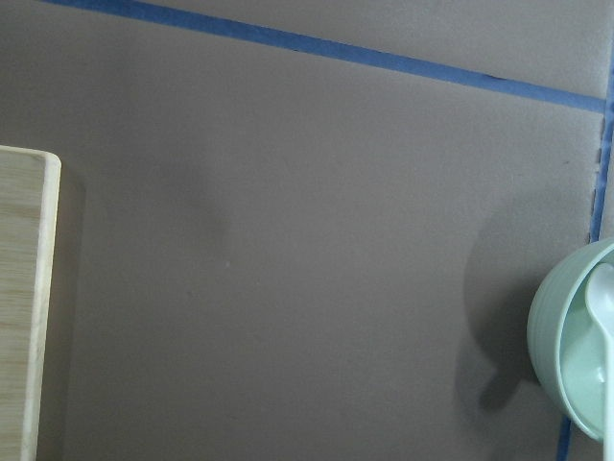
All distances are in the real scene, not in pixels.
Work out how far pixel 339,130 is from pixel 161,131.

Approximately 10.5 centimeters

Measure the straight-line distance from pixel 124,251 to pixel 392,252.

Approximately 16.3 centimeters

Compute the depth of pixel 161,131 in camera coordinates.

Approximately 25.3 centimeters

Find the depth of pixel 246,306.

Approximately 27.0 centimeters

Quick one: depth of pixel 124,251?

Approximately 25.2 centimeters

Between pixel 297,138 and pixel 462,400, how far is it?

Approximately 20.9 centimeters

